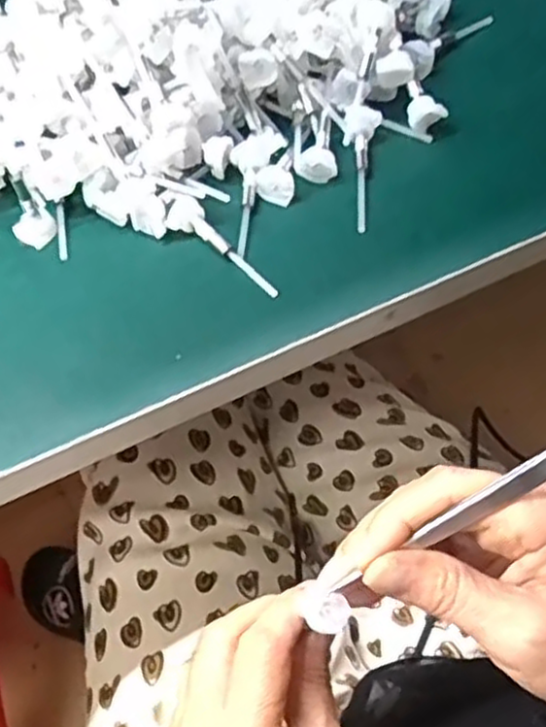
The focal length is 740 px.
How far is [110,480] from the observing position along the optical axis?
476 millimetres

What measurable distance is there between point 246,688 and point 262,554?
0.221 meters

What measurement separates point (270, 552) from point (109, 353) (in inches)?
8.26

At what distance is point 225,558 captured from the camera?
454 millimetres

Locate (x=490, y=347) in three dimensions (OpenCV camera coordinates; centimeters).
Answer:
(33.2, -2.1, 113.3)

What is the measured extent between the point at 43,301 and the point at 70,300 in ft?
0.041

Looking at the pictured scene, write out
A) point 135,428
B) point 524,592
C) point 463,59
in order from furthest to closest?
point 463,59 → point 135,428 → point 524,592

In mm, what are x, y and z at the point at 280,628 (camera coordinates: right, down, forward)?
(3, 97, 260)

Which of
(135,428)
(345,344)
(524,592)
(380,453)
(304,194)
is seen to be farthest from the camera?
(380,453)

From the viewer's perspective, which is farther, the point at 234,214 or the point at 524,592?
the point at 234,214

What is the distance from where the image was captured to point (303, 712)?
0.263 m

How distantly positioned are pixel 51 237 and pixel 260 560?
0.233m

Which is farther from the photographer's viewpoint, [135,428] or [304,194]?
[304,194]

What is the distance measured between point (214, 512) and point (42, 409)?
0.182 metres

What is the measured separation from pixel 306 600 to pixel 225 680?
0.137 feet

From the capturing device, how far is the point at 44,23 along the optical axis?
37.9 centimetres

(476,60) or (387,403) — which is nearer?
(476,60)

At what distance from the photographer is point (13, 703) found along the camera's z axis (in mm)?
844

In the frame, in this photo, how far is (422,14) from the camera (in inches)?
17.14

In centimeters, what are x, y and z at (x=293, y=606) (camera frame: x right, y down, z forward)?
(0.8, 9.2, 27.0)

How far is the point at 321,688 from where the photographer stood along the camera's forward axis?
0.269 meters

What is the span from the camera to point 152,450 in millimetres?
481

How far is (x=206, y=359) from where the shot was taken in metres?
0.325
